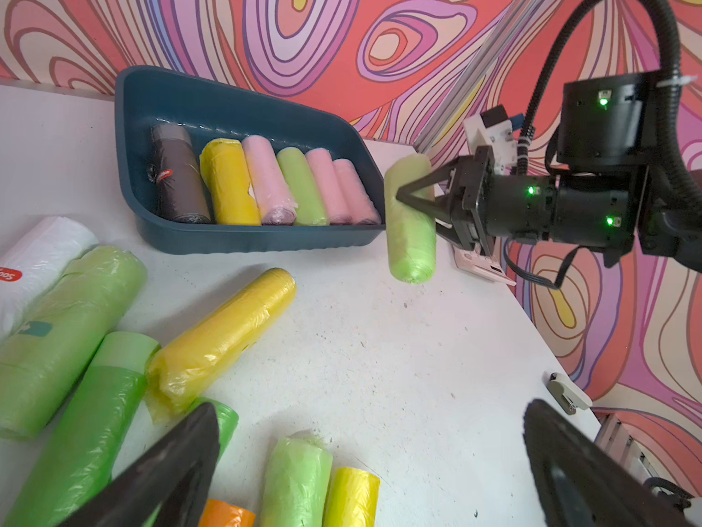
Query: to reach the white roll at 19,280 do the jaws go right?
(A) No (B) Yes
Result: (A)
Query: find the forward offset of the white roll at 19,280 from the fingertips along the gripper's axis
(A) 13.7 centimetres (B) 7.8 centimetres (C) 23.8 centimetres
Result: (A)
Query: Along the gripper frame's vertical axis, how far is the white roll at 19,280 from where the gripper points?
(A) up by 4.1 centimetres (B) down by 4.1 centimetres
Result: (B)
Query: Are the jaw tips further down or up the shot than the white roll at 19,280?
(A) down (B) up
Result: (A)
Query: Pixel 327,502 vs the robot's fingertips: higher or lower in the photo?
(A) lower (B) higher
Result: (A)
